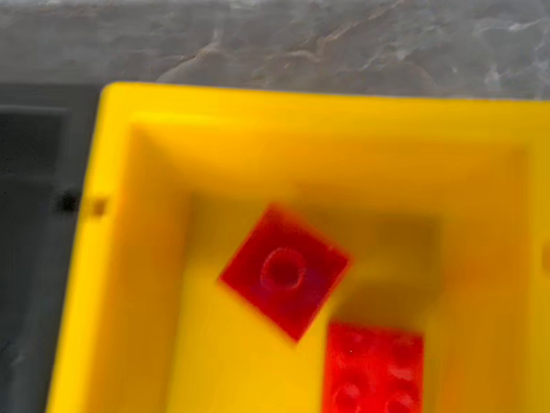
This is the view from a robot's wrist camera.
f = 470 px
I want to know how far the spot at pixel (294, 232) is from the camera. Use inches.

6.2

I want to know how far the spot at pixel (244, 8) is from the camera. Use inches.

8.8

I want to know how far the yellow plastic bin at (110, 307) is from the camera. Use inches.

4.8

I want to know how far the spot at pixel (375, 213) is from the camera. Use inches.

7.5

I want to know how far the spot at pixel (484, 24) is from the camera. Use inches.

8.4

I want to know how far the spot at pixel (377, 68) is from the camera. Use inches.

8.4

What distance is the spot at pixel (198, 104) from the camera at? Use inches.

5.0

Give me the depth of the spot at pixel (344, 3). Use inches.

8.7

